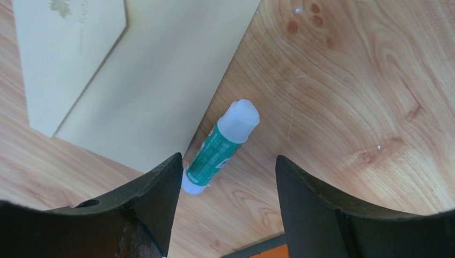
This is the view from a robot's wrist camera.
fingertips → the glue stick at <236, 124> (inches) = 1.4
